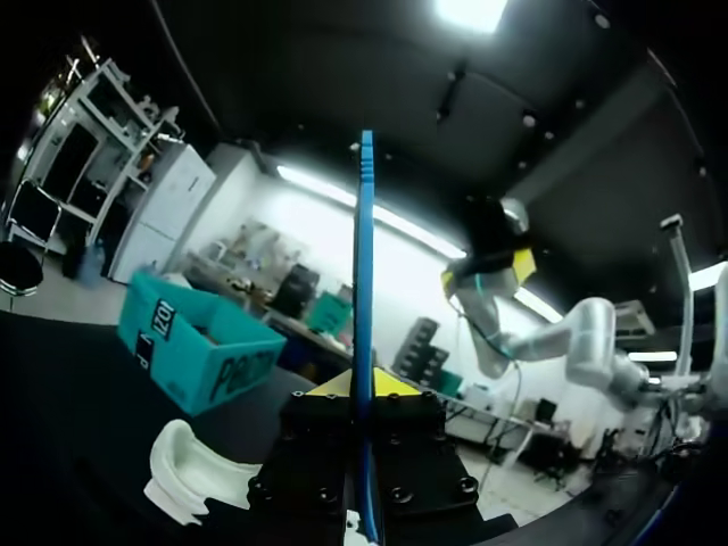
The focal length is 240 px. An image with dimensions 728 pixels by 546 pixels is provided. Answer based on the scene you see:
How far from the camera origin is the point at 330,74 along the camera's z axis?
194.9 cm

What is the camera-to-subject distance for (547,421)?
2714 millimetres

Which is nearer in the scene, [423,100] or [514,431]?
[423,100]

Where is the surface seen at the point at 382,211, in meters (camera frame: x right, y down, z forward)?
(0.228, -0.876, 3.005)

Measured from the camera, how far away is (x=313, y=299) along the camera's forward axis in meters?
3.00

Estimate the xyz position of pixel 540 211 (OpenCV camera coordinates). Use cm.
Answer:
(227.6, -88.2, 241.3)

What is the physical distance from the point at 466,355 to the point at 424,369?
0.86 m

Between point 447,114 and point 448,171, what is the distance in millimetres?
972

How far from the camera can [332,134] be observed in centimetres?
296.3

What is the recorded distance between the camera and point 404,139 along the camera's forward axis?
101.39 inches

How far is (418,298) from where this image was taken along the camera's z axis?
3274 mm

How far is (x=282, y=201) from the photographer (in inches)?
139.63

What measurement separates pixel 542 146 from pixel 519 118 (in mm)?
333

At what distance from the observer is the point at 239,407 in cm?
43.3

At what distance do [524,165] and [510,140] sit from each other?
30.1cm

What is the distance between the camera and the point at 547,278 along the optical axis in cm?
315.3

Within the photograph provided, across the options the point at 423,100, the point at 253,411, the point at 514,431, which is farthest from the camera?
the point at 514,431

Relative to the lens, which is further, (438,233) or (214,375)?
(438,233)

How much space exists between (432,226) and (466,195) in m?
0.68

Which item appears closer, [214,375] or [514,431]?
[214,375]

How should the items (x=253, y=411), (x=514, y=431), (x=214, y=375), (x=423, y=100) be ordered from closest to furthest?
(x=214, y=375), (x=253, y=411), (x=423, y=100), (x=514, y=431)

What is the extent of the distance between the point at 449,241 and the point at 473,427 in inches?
109.76

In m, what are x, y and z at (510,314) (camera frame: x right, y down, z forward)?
(2.273, 0.555, 3.253)
